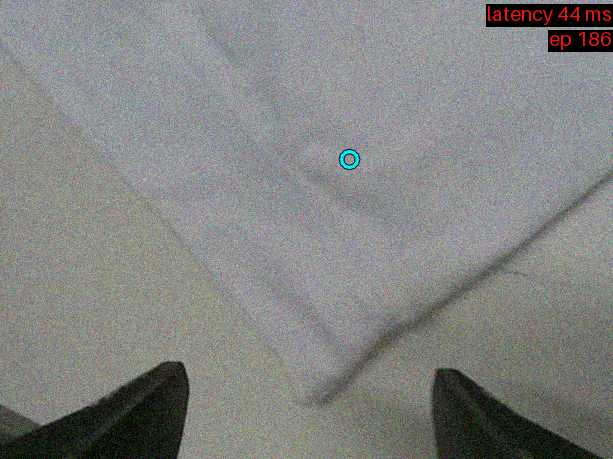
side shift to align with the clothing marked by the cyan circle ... right: 11 mm
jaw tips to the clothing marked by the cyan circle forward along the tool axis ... 109 mm
